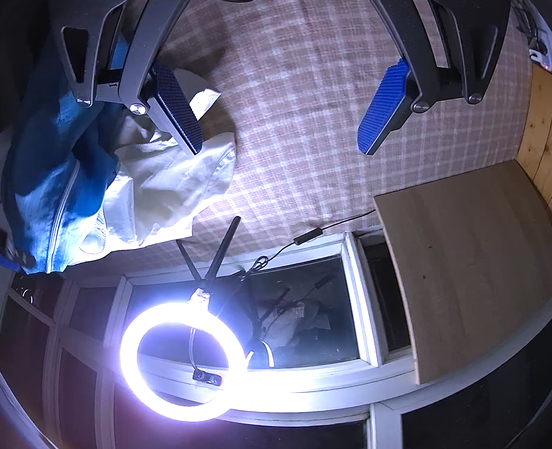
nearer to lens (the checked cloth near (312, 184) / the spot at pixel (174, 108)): the spot at pixel (174, 108)
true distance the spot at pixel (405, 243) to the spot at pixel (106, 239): 51.3 centimeters
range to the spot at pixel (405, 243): 36.2 centimeters
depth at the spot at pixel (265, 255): 58.5 centimeters
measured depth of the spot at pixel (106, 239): 25.3 centimeters
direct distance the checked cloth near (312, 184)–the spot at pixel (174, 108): 36.4 centimeters
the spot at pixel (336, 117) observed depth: 31.4 centimeters
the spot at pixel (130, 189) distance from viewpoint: 24.3 centimeters
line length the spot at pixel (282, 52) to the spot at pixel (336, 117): 13.8 centimeters
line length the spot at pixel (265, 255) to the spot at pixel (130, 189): 40.2 centimeters
